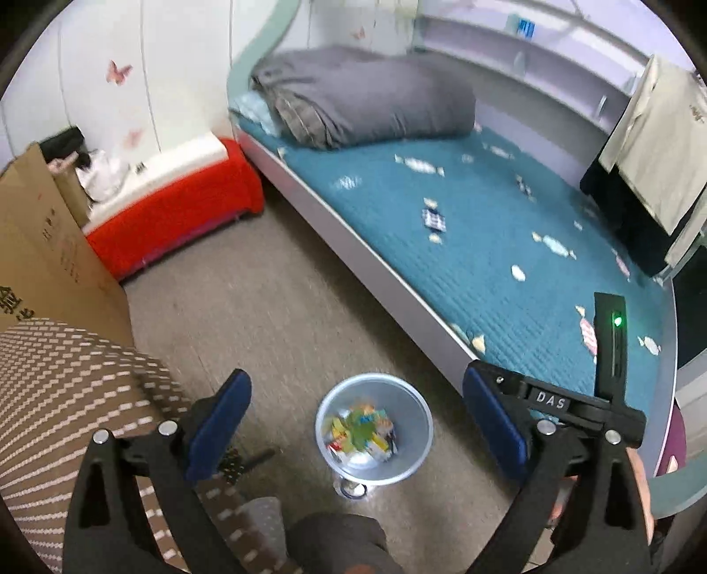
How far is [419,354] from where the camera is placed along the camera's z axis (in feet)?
2.974

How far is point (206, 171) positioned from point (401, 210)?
2.578 feet

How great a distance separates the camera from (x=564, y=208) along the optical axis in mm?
812

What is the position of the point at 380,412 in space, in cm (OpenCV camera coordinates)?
(7.2, 34.6, 74.1)

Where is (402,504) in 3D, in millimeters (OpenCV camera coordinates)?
(140, 625, 616)

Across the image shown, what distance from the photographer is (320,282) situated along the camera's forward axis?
1.044 metres

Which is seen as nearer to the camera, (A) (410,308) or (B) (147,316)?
(A) (410,308)

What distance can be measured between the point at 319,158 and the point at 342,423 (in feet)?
2.630

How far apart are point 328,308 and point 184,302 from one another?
591 millimetres

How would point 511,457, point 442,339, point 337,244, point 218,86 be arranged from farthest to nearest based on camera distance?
point 218,86
point 337,244
point 442,339
point 511,457

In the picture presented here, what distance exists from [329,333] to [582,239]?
0.987 metres

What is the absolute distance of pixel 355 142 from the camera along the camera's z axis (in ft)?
2.673

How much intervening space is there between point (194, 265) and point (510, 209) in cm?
124.9

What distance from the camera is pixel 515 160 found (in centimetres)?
100.3

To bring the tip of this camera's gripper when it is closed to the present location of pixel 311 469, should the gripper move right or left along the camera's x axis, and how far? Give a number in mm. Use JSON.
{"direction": "left", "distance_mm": 128}

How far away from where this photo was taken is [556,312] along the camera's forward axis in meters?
0.515

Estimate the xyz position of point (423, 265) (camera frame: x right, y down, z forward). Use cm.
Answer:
(14.2, -6.1, 55.6)

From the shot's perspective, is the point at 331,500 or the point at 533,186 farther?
the point at 533,186

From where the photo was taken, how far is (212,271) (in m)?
1.030

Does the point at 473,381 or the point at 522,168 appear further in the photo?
the point at 522,168

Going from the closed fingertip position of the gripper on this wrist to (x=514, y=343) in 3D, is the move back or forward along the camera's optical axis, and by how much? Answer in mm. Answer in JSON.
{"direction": "forward", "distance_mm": 328}

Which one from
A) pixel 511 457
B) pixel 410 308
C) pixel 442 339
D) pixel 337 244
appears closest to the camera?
pixel 511 457

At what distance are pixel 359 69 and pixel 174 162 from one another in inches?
32.30

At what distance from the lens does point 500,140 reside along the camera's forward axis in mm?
1141

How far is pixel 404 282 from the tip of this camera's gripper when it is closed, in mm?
443

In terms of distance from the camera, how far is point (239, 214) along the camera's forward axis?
3.751 ft

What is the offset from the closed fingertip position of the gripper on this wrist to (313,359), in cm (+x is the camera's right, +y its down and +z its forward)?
(-13.7, 18.0, 73.6)
